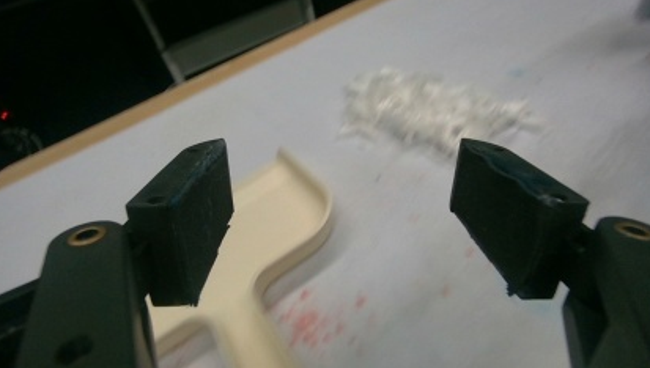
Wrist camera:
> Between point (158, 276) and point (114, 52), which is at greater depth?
point (114, 52)
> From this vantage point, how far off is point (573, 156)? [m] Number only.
0.248
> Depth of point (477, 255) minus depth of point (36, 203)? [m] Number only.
-0.119
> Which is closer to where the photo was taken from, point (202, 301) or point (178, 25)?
point (202, 301)
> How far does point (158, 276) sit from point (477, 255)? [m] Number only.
0.183
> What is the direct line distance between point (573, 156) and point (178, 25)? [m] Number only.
1.674
